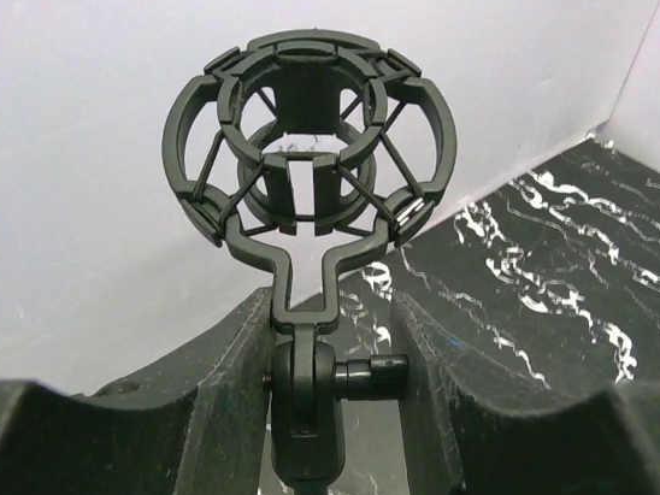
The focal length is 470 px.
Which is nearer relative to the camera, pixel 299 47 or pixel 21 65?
pixel 299 47

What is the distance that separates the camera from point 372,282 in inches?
18.54

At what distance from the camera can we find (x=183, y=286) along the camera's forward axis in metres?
0.37

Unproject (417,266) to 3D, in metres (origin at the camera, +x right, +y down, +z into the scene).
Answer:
(0.089, 0.020, 0.482)

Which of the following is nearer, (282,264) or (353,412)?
(282,264)

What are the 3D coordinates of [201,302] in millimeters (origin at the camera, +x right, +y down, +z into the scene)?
(-106, 46, 393)

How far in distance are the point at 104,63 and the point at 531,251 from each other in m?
0.42

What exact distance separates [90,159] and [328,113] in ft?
0.56

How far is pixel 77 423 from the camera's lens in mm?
33

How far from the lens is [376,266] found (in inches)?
19.03

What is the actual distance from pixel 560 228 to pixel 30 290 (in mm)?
490

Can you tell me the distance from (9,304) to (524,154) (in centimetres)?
53.3

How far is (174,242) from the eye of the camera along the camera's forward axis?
0.34 metres

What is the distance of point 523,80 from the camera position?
1.564ft

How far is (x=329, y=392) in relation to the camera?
0.361 feet

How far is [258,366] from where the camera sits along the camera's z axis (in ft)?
0.28

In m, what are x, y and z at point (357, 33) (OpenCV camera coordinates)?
(0.019, -0.151, 0.330)

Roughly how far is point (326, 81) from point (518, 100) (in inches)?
15.60

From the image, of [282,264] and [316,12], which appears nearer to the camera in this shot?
[282,264]

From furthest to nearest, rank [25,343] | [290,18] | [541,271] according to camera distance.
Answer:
[541,271]
[25,343]
[290,18]

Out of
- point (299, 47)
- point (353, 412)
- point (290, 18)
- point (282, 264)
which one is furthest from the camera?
point (353, 412)

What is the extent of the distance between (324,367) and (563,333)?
1.241 ft

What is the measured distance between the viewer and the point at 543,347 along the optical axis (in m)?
0.41
